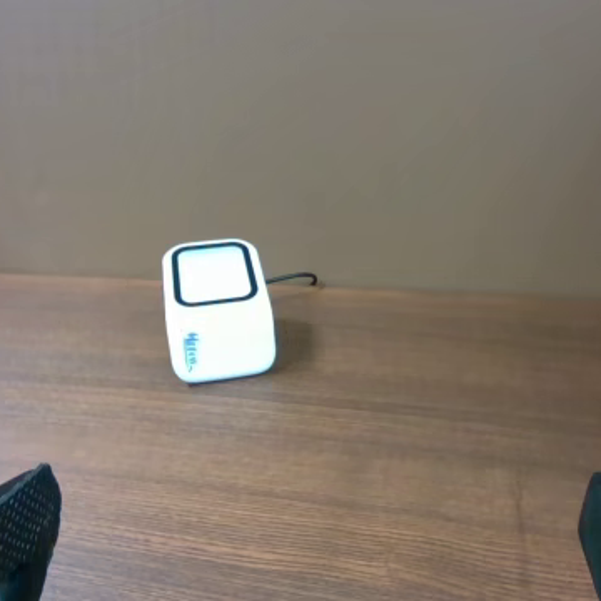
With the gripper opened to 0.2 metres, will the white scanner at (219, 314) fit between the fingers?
yes
